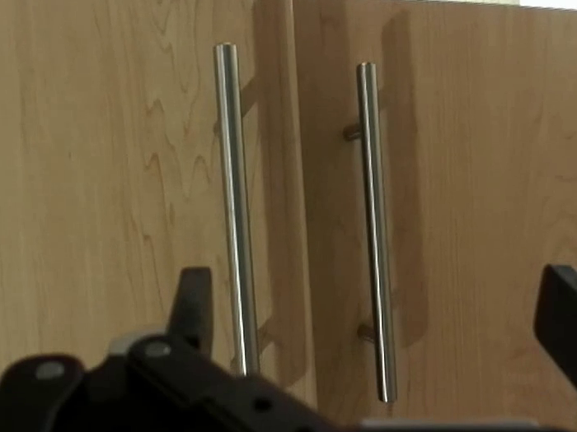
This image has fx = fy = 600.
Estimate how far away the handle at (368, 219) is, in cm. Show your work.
Physical size ≈ 20.2 cm
Endpoints: (357, 66), (382, 400)
Size in pixels = √((382 - 357)² + (400 - 66)²) = 335 px
Distance from the camera = focal length · physical size / size in pixels = 600 · 20.2 / 335 = 36.2 cm
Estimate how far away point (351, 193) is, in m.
0.391
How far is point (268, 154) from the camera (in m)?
0.370
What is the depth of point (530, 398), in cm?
43.2
